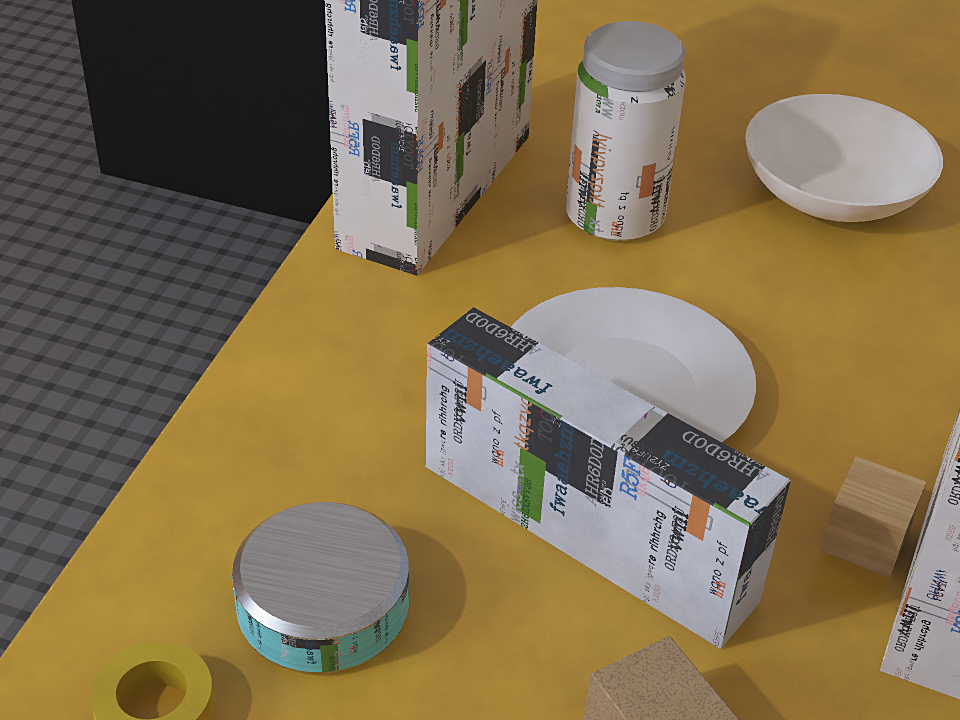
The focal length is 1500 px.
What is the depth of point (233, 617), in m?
0.738
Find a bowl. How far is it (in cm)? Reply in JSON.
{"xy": [842, 156], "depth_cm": 104.2}
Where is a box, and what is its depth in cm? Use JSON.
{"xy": [602, 474], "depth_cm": 72.0}
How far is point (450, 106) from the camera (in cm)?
89.9
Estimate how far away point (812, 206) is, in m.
0.960
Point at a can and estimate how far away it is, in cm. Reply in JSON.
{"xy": [321, 587], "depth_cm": 70.9}
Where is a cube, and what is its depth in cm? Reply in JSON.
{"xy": [872, 516], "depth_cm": 75.1}
